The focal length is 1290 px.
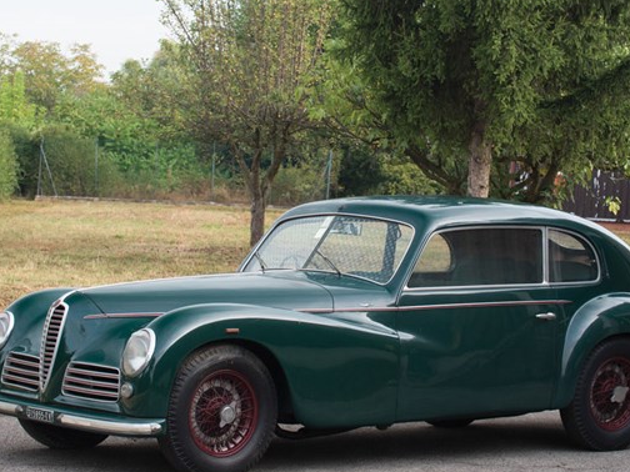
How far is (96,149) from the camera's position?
49376 mm

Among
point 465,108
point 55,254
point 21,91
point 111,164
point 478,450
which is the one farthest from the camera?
point 21,91

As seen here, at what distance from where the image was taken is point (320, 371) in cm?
702

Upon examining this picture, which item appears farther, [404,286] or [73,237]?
[73,237]

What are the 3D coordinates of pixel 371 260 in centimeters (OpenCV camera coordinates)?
(34, 15, 765)

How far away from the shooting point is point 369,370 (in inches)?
283

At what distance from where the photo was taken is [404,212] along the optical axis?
307 inches

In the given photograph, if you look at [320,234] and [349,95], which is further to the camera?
[349,95]

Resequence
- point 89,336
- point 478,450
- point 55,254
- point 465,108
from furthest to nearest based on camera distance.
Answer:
1. point 55,254
2. point 465,108
3. point 478,450
4. point 89,336

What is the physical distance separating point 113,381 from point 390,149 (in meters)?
14.5

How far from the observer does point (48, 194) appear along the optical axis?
49.7 meters

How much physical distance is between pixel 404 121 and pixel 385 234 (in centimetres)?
831

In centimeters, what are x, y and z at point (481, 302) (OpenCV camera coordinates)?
(100, 40, 768)

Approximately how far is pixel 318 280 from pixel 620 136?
8.71 metres

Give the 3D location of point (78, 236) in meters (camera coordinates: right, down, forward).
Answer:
(-5.42, 0.02, 29.53)

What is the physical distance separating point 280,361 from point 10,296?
9778mm

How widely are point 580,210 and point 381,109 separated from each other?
92.9ft

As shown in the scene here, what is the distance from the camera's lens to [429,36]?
14.8 metres

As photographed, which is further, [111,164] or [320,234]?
[111,164]

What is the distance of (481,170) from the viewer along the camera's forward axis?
15.7 metres

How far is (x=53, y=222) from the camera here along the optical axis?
34.5m

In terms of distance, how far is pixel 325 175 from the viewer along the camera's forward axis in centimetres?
4390

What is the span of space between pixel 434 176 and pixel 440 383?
38.8ft
